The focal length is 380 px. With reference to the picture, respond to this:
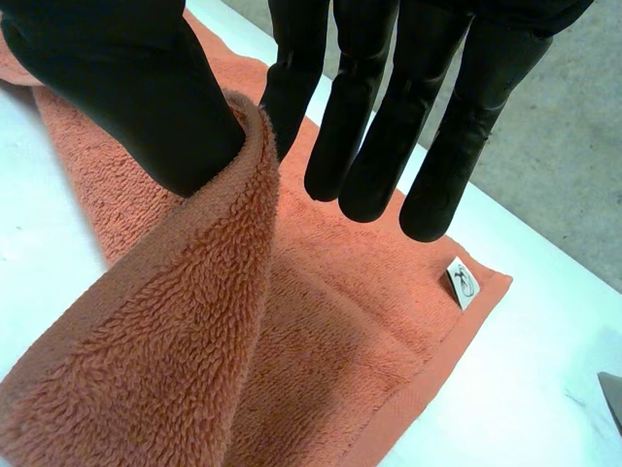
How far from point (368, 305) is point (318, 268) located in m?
0.04

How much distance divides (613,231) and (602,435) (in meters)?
0.41

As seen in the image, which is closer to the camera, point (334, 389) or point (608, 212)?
point (334, 389)

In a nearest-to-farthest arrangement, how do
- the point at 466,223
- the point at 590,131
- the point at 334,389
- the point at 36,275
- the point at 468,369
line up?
the point at 36,275
the point at 334,389
the point at 468,369
the point at 466,223
the point at 590,131

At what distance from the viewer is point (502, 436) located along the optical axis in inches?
8.08

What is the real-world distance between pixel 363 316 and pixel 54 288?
0.15m

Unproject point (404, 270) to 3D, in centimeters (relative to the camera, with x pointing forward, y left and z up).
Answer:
(27.8, -7.1, -2.9)

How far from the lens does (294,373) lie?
17.2 cm

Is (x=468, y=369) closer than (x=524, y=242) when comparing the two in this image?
Yes

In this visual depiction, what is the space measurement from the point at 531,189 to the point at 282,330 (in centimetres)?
55.2

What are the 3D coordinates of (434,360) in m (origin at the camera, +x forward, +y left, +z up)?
(0.225, -0.075, -0.077)

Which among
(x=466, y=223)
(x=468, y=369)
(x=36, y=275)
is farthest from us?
(x=466, y=223)

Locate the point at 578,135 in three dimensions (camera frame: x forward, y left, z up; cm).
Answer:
(54.3, -38.8, 13.5)

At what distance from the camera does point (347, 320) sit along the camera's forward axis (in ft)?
0.70

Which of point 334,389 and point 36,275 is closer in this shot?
point 36,275

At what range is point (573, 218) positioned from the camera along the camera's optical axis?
57.0 centimetres

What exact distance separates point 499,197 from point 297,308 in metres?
0.53

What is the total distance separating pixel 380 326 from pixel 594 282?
1.559ft

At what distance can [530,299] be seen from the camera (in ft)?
1.19

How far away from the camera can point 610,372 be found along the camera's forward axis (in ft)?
1.07

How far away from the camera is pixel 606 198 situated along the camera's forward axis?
543 millimetres

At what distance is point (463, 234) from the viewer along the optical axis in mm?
407

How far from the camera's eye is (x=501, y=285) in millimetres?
323
